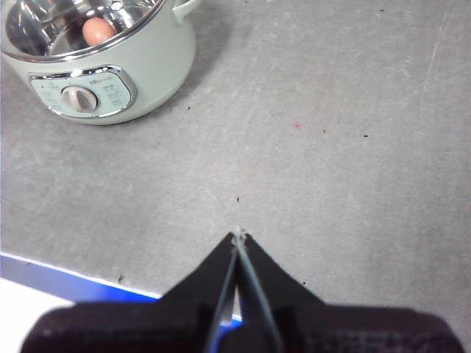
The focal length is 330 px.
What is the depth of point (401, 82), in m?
0.460
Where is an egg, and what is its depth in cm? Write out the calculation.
Location: (97, 30)
Edges: (83, 36), (109, 24)
Size in pixels = √((109 - 83)² + (36 - 24)²) = 29 px
True size ≈ 3.9 cm
Distance = focal length × true size / size in pixels = 330 × 3.9 / 29 = 44.4 cm
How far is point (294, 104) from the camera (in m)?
0.464
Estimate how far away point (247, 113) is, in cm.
46.6
